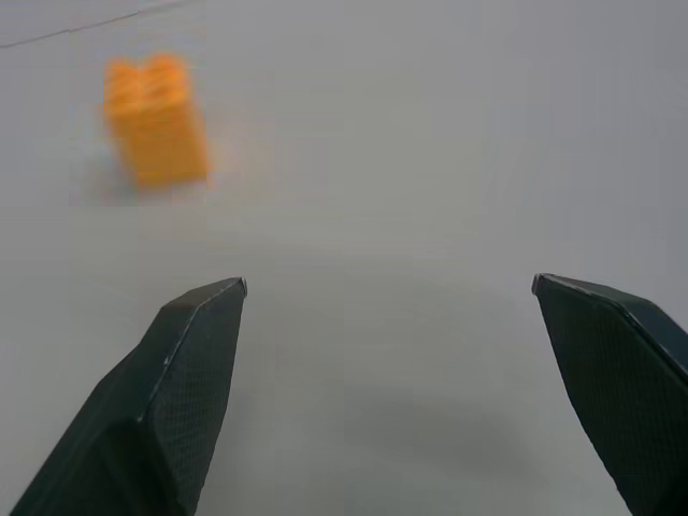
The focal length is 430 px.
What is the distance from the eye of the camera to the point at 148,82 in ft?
0.52

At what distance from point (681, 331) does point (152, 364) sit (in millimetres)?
81

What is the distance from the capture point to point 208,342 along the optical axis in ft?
0.25

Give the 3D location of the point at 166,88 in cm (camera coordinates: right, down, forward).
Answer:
(-6.6, -6.4, 15.6)

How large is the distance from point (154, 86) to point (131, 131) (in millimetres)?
19

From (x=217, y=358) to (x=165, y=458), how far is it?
0.02m

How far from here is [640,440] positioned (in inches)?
2.56

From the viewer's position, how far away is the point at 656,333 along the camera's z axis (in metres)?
0.07

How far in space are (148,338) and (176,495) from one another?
2.4cm

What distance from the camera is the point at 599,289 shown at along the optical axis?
8.1 centimetres

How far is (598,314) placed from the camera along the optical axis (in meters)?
0.07

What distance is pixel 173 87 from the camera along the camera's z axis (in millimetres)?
156

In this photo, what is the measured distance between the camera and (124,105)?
15.2 cm

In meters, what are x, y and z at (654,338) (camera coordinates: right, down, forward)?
(0.047, 0.012, 0.064)

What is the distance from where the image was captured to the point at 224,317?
0.09 meters

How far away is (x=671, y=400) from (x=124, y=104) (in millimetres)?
175

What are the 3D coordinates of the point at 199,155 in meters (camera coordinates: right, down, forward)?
(-0.058, -0.042, 0.169)
